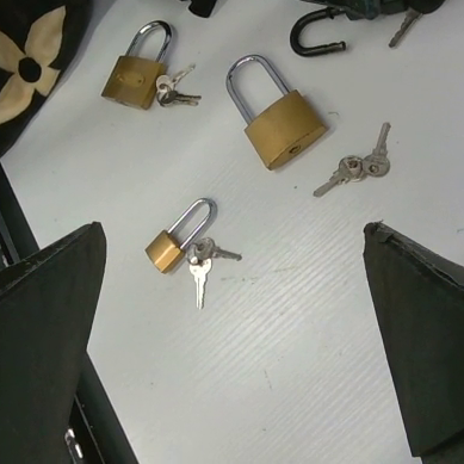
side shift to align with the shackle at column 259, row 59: right: 0.02 metres
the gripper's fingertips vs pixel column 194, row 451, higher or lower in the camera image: higher
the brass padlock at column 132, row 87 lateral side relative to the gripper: left
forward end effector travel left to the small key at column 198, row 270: 0.11 metres
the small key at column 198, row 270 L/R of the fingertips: left
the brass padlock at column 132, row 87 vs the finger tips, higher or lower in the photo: higher
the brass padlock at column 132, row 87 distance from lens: 0.48 metres
